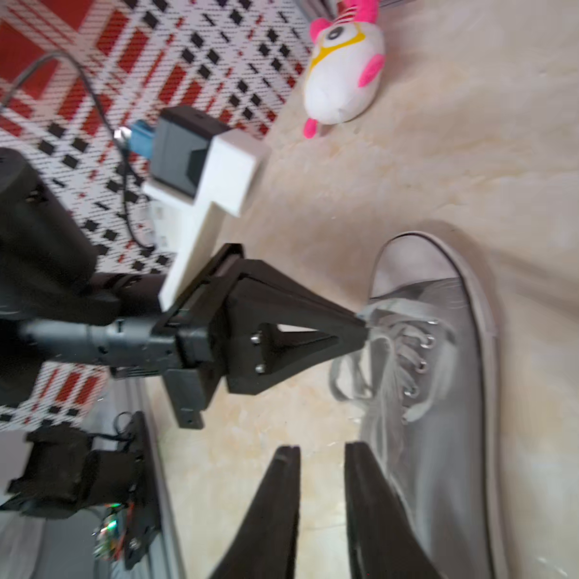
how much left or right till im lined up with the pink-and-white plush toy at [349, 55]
1.3 inches to the right
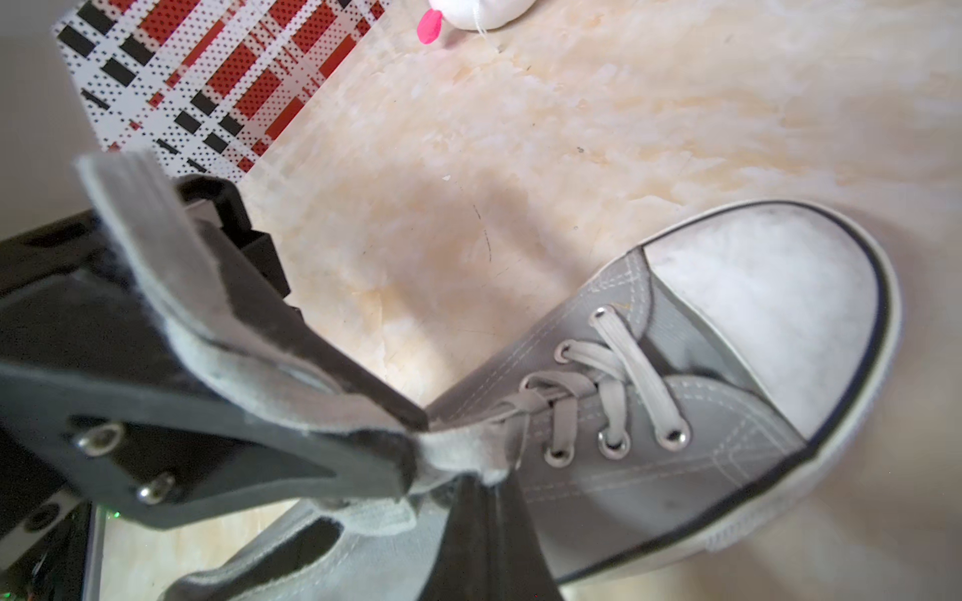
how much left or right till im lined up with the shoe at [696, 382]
2.4 inches to the right
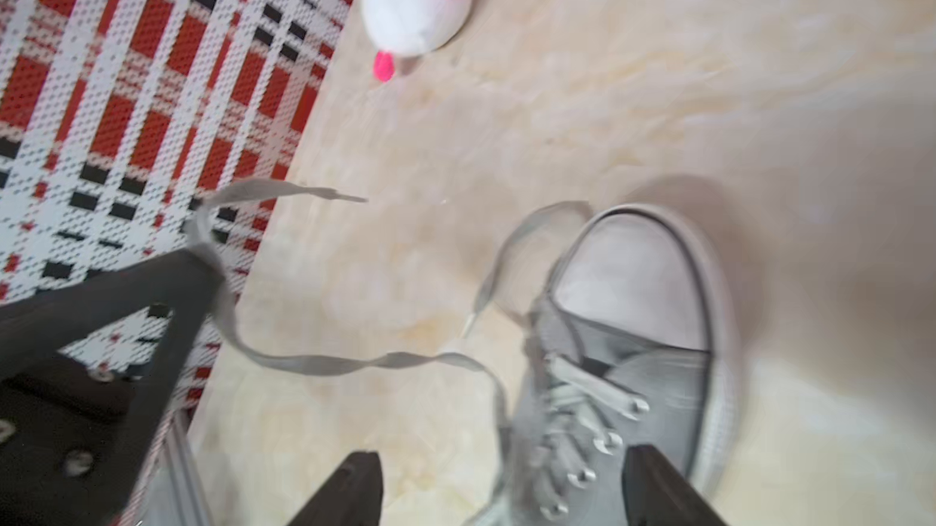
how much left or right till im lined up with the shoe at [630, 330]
2.1 inches to the right
